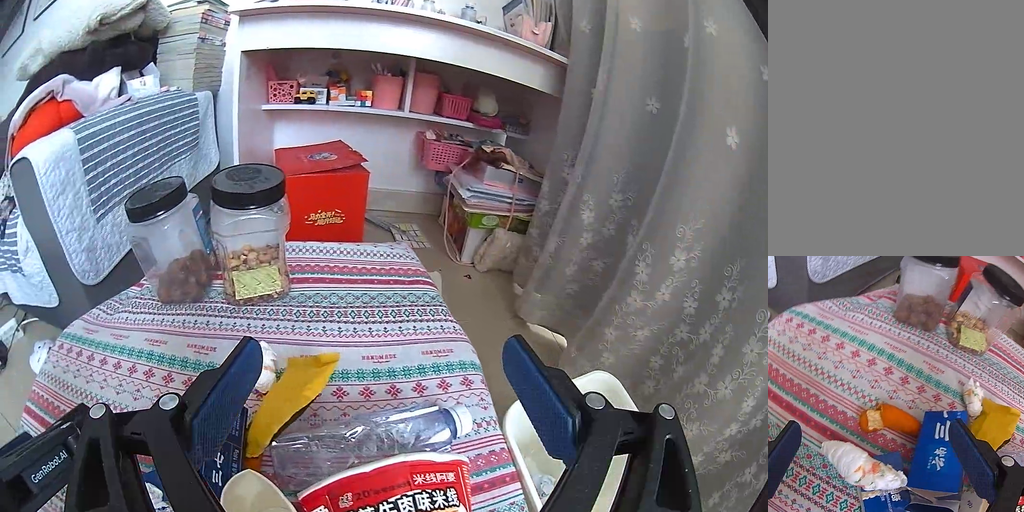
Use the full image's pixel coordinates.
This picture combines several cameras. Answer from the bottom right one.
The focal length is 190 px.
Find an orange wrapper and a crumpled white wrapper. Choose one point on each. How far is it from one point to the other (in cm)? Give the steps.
Orange wrapper: pixel (888, 420), depth ≈ 23.0 cm
Crumpled white wrapper: pixel (861, 465), depth ≈ 16.6 cm
Offset in the image plane ≈ 4.2 cm
Depth offset = 23.0 - 16.6 = 6.4 cm
Straight-line distance = sqrt(offset in the image plane^2 + depth offset^2) = sqrt(4.2^2 + 6.4^2) = 7.7 cm
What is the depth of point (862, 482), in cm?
16.1
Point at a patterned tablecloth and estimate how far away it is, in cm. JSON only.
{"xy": [824, 358], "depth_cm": 27.9}
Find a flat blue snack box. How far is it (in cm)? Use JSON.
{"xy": [888, 511], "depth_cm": 16.4}
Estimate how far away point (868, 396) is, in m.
0.26
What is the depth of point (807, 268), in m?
0.41
